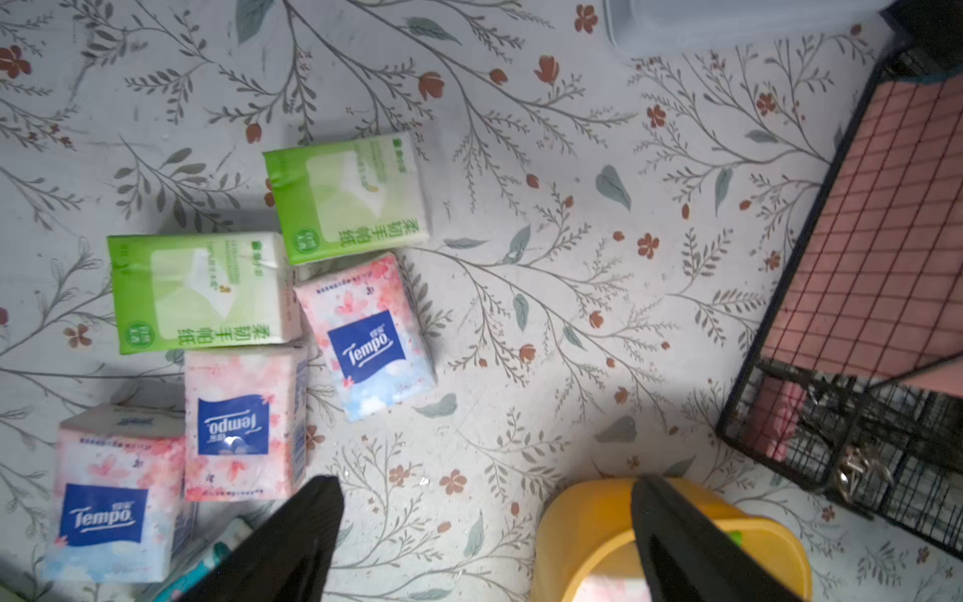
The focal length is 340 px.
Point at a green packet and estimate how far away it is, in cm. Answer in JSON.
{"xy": [202, 289], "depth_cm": 16.1}
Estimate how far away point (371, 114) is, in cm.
19.6
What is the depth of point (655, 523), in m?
0.08
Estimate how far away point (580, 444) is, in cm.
23.9
